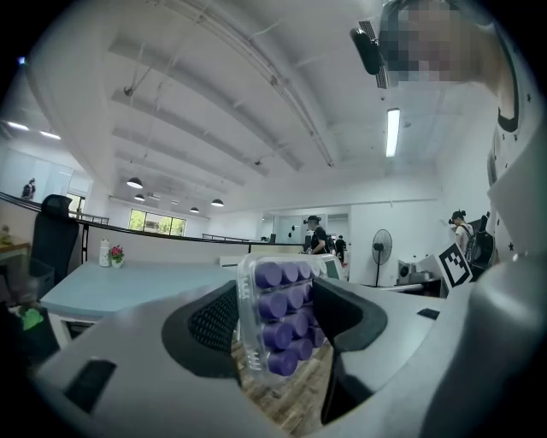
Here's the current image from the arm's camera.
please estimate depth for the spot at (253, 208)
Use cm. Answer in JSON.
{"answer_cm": 527.1}
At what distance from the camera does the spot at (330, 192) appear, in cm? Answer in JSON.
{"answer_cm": 361.0}
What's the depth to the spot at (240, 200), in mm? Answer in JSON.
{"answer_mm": 5770}
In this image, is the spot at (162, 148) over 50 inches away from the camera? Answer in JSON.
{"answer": true}
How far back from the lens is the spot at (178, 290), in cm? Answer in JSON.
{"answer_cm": 58.3}
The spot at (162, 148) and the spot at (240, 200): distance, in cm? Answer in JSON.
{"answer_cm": 368.4}
